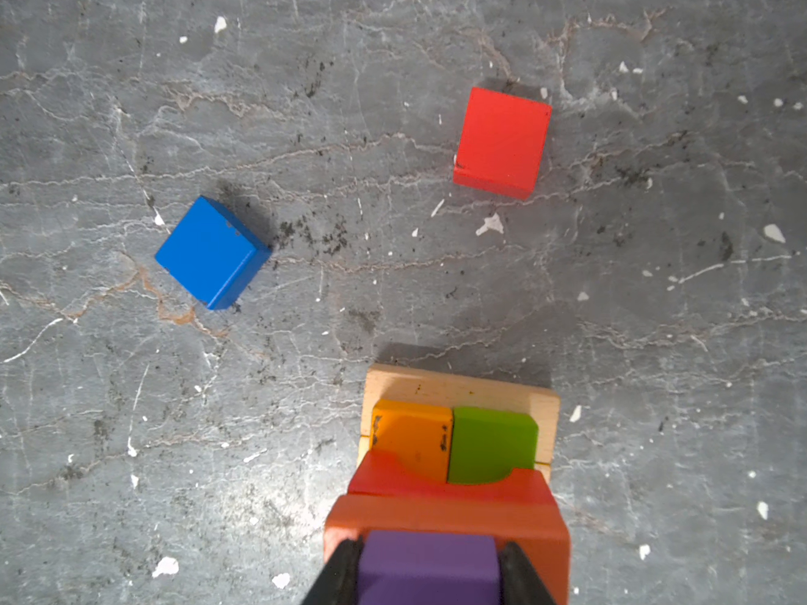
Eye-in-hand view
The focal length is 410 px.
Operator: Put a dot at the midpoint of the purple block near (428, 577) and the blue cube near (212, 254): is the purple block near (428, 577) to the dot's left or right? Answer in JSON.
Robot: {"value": "right"}
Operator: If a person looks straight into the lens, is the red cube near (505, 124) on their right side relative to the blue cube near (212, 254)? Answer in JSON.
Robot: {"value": "no"}
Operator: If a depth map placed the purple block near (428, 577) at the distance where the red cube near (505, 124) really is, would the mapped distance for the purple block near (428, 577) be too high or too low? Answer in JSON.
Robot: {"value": "too high"}
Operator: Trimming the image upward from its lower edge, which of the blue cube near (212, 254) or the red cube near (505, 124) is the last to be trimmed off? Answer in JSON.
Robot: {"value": "the red cube"}
